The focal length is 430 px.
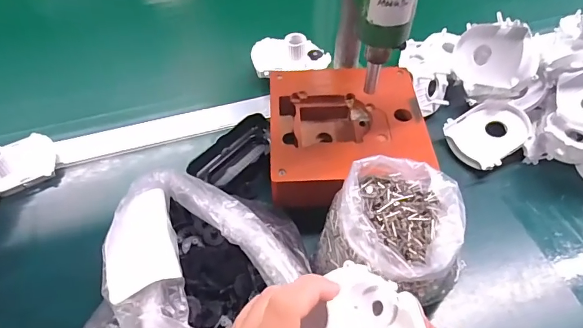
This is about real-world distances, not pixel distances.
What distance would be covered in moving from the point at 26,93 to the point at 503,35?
6.562 ft

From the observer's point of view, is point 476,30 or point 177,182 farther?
point 476,30

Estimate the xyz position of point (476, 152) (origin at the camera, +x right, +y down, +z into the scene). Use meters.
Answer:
(0.199, -0.012, 0.462)

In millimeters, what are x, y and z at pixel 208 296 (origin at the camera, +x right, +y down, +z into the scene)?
(-67, 107, 348)

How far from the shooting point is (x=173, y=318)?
0.31 m

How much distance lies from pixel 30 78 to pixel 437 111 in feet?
6.24

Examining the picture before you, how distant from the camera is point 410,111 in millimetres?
427

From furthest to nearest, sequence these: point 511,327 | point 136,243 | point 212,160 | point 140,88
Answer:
point 140,88, point 212,160, point 511,327, point 136,243

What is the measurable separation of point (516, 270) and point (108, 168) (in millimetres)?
425

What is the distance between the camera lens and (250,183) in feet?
1.45

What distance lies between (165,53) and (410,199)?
1823 millimetres

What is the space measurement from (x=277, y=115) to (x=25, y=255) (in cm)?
27.9

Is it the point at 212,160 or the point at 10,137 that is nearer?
the point at 212,160

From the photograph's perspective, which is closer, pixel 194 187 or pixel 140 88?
pixel 194 187

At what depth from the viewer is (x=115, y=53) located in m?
1.96

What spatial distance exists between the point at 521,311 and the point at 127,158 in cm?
42.3

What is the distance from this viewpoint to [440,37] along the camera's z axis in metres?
0.54

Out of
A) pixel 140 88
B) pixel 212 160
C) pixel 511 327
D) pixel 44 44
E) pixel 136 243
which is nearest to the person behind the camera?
pixel 136 243

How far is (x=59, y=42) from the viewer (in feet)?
5.97

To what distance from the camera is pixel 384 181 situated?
373mm

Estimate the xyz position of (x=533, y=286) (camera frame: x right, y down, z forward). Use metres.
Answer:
(0.220, 0.111, 0.391)

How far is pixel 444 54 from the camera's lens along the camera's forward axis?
51.4 centimetres

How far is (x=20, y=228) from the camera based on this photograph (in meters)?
0.43
